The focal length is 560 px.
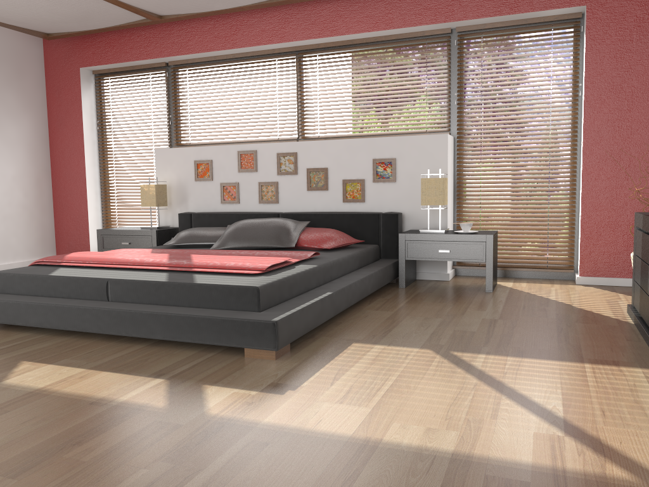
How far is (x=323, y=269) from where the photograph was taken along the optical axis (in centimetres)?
348

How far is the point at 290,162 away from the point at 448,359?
117 inches

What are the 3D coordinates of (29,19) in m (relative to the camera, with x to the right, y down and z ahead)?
(-2.65, -2.00, 5.04)

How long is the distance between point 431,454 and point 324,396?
568mm

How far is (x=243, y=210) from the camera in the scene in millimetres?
5311

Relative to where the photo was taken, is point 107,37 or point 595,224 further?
point 107,37

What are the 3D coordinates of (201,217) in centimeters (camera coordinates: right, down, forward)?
(-116, -25, 527)

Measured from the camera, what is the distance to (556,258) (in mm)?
4598

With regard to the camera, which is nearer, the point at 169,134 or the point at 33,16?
the point at 33,16

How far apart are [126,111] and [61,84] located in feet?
2.61

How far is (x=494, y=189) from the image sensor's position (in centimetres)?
473

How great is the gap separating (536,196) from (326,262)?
209cm

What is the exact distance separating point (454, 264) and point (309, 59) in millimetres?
2328

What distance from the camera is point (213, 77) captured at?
5621mm

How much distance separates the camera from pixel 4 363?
259 cm

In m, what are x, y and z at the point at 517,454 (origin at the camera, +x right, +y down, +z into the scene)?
(0.56, 0.61, 1.62)

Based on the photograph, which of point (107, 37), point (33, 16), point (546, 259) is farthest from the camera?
point (107, 37)

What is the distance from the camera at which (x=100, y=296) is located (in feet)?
10.1

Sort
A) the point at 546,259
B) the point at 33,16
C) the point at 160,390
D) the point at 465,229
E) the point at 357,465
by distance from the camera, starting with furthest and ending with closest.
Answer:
1. the point at 33,16
2. the point at 546,259
3. the point at 465,229
4. the point at 160,390
5. the point at 357,465

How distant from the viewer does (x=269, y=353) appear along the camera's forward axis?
256 centimetres

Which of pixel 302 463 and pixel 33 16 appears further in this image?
pixel 33 16

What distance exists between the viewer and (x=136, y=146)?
6.04 meters

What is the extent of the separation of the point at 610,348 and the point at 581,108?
247 cm
